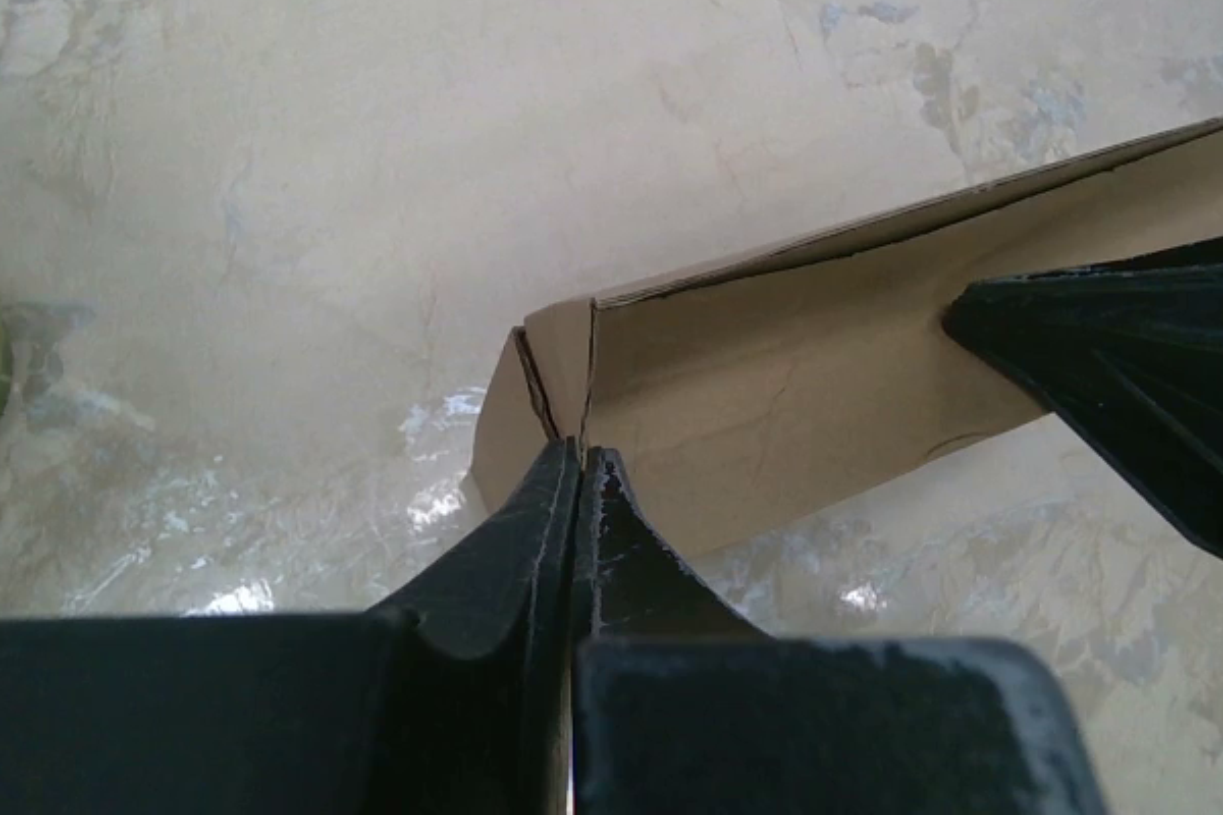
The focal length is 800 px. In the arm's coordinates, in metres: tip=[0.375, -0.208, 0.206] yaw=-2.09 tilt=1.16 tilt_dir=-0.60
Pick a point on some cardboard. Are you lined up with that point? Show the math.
Cardboard: at (769, 382)
Spot straight below the gripper: (515, 532)
Offset right in the image ≈ 0.049 m
Offset up in the image ≈ 0.025 m
Image right, in the arm's axes = (cos(yaw), sin(yaw)) = (cos(-2.09), sin(-2.09)) = (-0.496, -0.868)
Image up, in the arm's axes = (-sin(yaw), cos(yaw)) = (0.868, -0.496)
Move = offset right × image right + offset up × image up = 0.049 × (-0.496, -0.868) + 0.025 × (0.868, -0.496) = (-0.003, -0.055) m
Target = tip + move = (0.375, -0.208) + (-0.003, -0.055) = (0.372, -0.263) m
Distance to move = √((-0.003)² + (-0.055)²) = 0.055 m
Lined up (within 0.02 m)? 0.055 ≥ 0.02, so no
